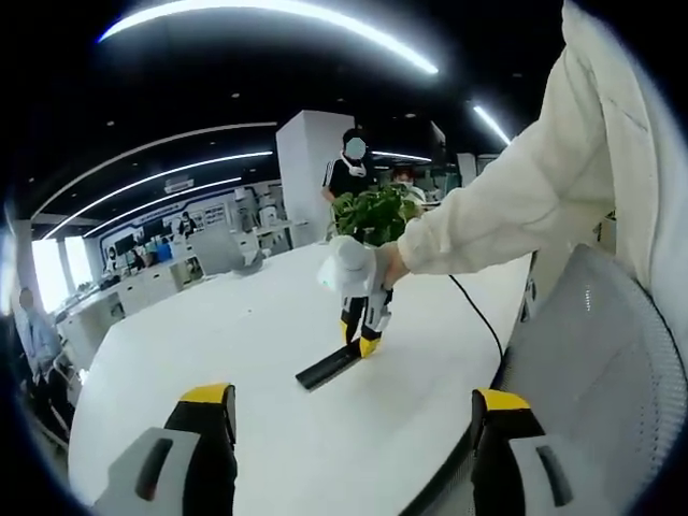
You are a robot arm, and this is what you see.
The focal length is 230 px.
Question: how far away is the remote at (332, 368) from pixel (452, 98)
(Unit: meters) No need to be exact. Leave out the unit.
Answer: 3.78

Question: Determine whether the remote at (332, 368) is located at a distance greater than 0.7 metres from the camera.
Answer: No.

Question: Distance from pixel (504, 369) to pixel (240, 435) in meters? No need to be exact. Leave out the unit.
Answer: 0.40

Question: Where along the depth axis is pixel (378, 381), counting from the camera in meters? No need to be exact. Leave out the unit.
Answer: 0.31

